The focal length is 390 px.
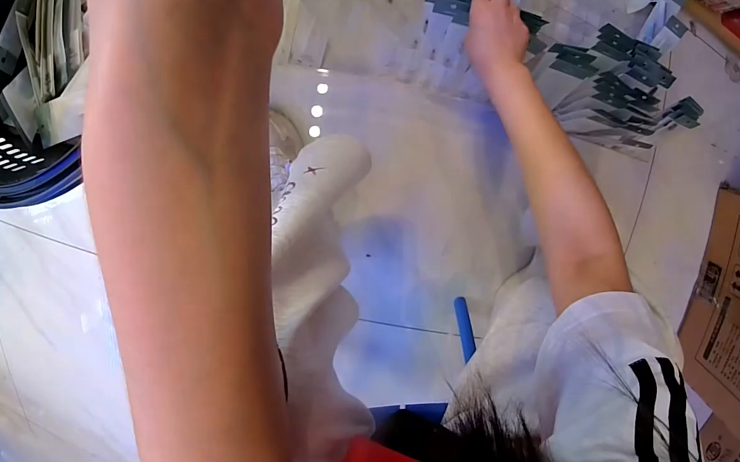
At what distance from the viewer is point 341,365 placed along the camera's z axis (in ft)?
2.379

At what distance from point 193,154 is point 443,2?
1.507 feet

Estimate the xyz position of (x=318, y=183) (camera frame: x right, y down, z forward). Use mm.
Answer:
(-44, -41, 337)

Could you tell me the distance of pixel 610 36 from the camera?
1.394 ft

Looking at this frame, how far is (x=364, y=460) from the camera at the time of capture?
9.45 inches

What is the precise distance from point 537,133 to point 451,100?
1.005 feet

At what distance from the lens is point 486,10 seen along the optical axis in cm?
35.4

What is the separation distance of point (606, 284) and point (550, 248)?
0.223 ft

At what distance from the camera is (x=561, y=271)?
11.66 inches

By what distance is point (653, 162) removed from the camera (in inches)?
25.58

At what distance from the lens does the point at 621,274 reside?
0.255 meters

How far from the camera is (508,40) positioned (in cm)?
34.6

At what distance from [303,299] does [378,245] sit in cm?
43.5

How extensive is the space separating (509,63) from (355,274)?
0.458 metres

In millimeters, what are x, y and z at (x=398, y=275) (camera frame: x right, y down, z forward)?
(51, 81, 705)

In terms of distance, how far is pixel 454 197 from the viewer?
2.187 feet

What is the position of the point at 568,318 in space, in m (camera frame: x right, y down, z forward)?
(0.137, 0.060, 0.240)
